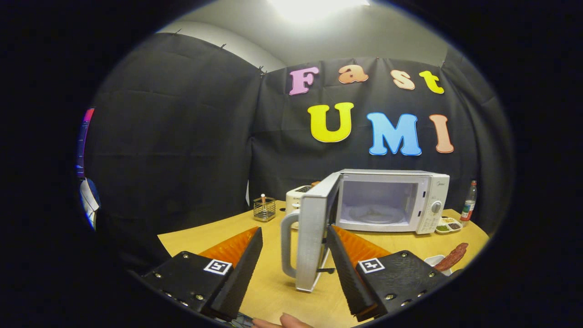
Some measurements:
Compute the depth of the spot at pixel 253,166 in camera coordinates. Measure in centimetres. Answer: 109.1 centimeters
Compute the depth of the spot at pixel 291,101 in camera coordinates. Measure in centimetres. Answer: 104.2 centimeters
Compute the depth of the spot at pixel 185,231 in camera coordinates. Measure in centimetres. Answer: 42.8 centimeters
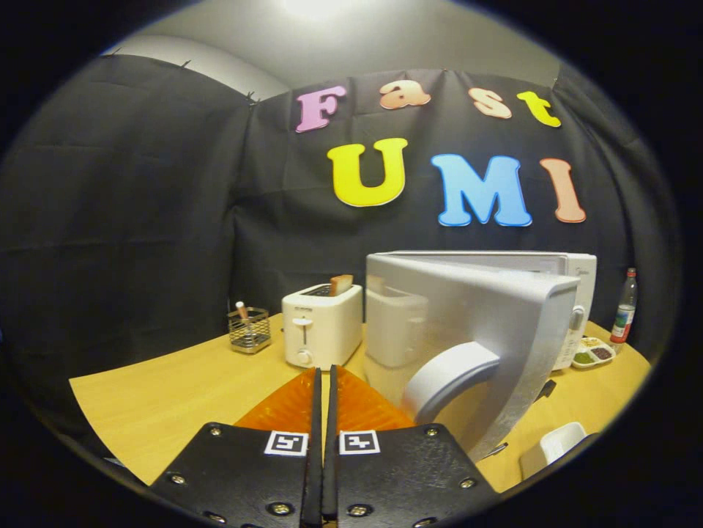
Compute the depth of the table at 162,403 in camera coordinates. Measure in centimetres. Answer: 23.5 centimeters
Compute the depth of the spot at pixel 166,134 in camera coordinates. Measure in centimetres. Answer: 60.9 centimeters
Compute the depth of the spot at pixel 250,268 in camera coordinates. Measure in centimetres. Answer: 92.8 centimeters
